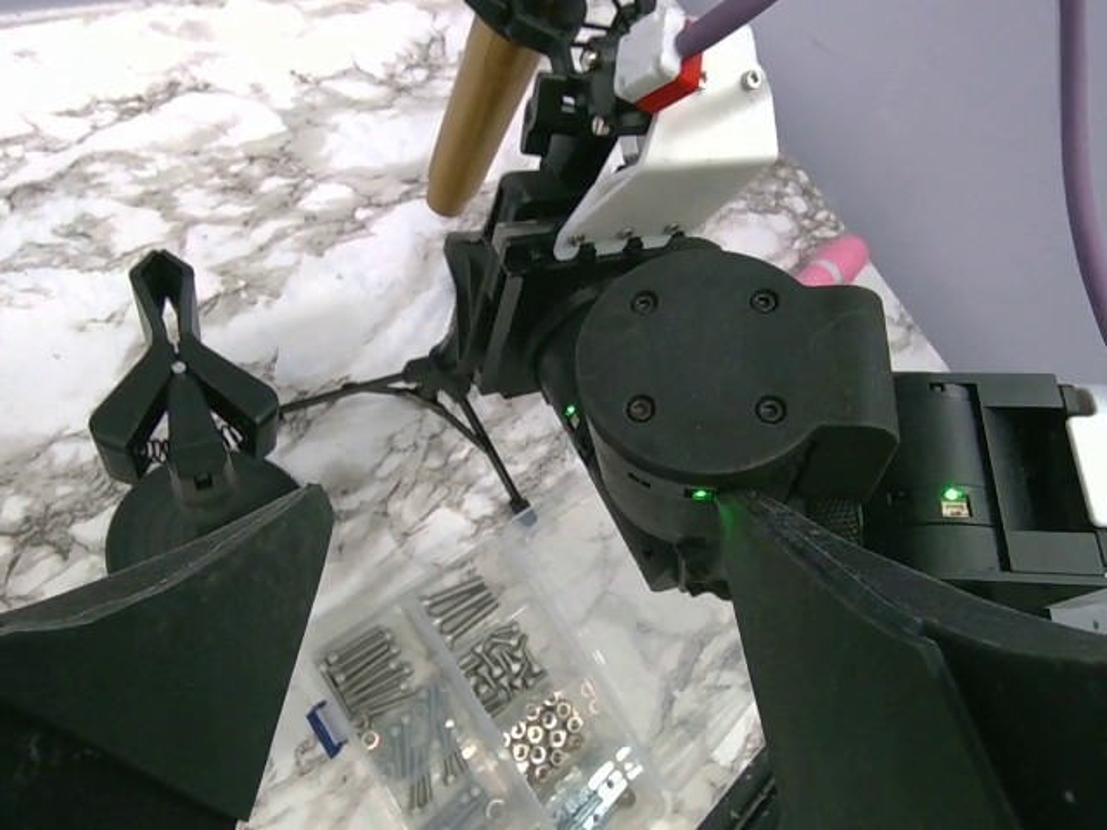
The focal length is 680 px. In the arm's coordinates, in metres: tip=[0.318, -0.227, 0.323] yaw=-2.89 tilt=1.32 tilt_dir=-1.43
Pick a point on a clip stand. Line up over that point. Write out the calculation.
Clip stand: at (204, 467)
Spot straight below the gripper: (348, 644)
Error right in the picture ≈ -0.075 m
Error up in the picture ≈ 0.032 m
Picture right, in the arm's axes = (cos(yaw), sin(yaw)) = (cos(-2.89), sin(-2.89)) = (-0.969, -0.249)
Picture up, in the arm's axes = (-sin(yaw), cos(yaw)) = (0.249, -0.969)
Move = error right · picture right + error up · picture up = -0.075 · (-0.969, -0.249) + 0.032 · (0.249, -0.969) = (0.081, -0.012) m
Target = tip + move = (0.318, -0.227) + (0.081, -0.012) = (0.399, -0.239) m
Length of the move = √(0.081² + (-0.012)²) = 0.082 m
Lined up already (within 0.02 m)? 0.082 ≥ 0.02, so no
